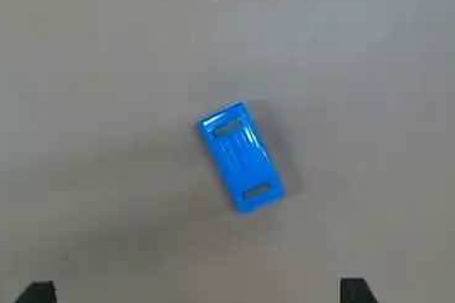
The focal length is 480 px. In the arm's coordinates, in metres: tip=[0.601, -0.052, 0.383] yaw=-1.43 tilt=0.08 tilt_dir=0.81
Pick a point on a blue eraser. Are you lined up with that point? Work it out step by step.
Blue eraser: pixel (229, 131)
Going straight down, the gripper lands at: (238, 149)
Error right in the image ≈ -0.008 m
Error up in the image ≈ 0.019 m
Image right, in the arm's axes = (cos(yaw), sin(yaw)) = (cos(-1.43), sin(-1.43)) = (0.140, -0.990)
Image up, in the arm's axes = (-sin(yaw), cos(yaw)) = (0.990, 0.140)
Move = error right * image right + error up * image up = -0.008 * (0.140, -0.990) + 0.019 * (0.990, 0.140) = (0.018, 0.011) m
Goal = tip + move = (0.601, -0.052) + (0.018, 0.011) = (0.619, -0.041) m
Length of the move = sqrt(0.018^2 + 0.011^2) = 0.021 m
Lined up (within 0.02 m)? 0.021 >= 0.02, so no
